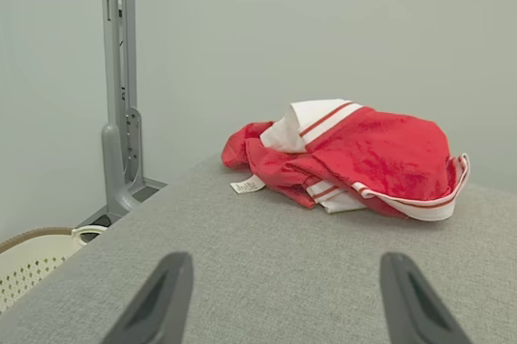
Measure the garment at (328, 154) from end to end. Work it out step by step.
Physical size ~ 23.5 cm
Endpoints: (237, 131), (460, 187)
Size in the image = sqrt((460 - 237)**2 + (187 - 131)**2) = 230 px
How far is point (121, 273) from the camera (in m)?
0.354
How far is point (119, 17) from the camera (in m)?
0.834
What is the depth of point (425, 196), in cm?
41.2
